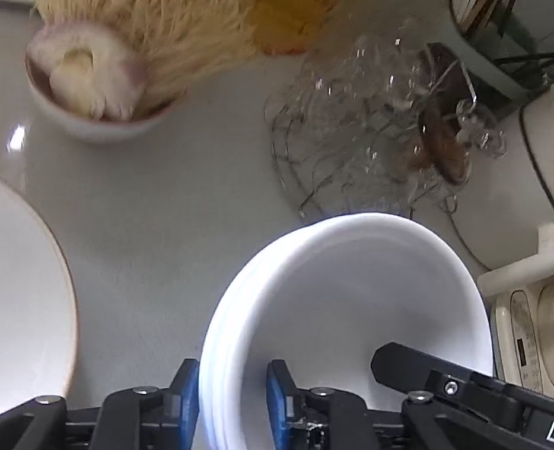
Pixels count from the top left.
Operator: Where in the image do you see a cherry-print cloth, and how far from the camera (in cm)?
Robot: not in view
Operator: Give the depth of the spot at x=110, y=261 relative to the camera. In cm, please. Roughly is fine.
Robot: about 29 cm
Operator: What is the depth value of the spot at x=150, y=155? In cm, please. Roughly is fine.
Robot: about 34 cm
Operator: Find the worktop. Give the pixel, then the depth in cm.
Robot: x=149, y=204, 32 cm
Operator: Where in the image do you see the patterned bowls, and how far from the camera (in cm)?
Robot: not in the image
